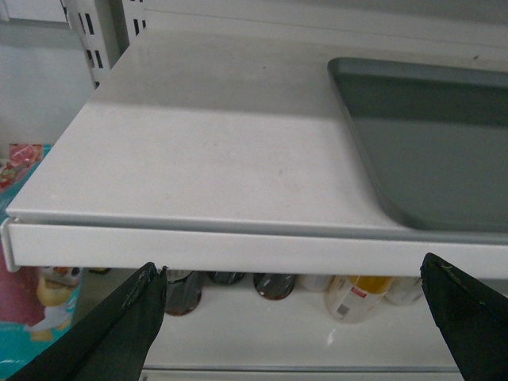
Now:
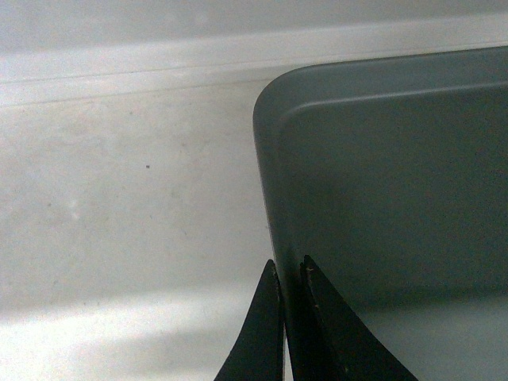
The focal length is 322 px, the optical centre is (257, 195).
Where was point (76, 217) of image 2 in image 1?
[221, 80]
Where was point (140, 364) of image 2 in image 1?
[276, 136]
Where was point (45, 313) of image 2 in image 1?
[212, 111]
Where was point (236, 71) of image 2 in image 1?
[319, 34]
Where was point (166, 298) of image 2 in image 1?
[286, 116]
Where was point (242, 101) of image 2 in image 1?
[322, 51]
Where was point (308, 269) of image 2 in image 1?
on the gripper
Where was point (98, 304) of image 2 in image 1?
[245, 112]
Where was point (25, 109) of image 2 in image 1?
[174, 32]
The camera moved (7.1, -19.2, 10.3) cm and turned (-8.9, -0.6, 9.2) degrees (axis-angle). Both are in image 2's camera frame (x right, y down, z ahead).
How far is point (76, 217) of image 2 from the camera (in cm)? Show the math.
Match in image 1: (221, 80)
Lens distortion: small
With the camera's turn undone = (221, 80) rotated by (8.9, 0.6, -9.2) degrees = (199, 28)
Parallax in y = 28 - 217 = -189 px
Pixels from centre = 28 - 195 = -167 px
Depth = (focal length · move down - pixels from centre · move ahead) / parallax = (322 · (-19.2) - (-167) · 10.3) / (-189) = (-6182.4 - (-1720.1)) / (-189) = -4462.3 / (-189) = 23.6 cm
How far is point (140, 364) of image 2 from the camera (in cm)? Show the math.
Match in image 1: (276, 136)
Lens distortion: small
With the camera's turn undone = (276, 136) rotated by (8.9, 0.6, -9.2) degrees = (266, 80)
Parallax in y = 80 - 364 = -284 px
Pixels from centre = 80 - 195 = -115 px
Depth = (focal length · move down - pixels from centre · move ahead) / parallax = (322 · (-19.2) - (-115) · 10.3) / (-284) = (-6182.4 - (-1184.5)) / (-284) = -4997.9 / (-284) = 17.6 cm
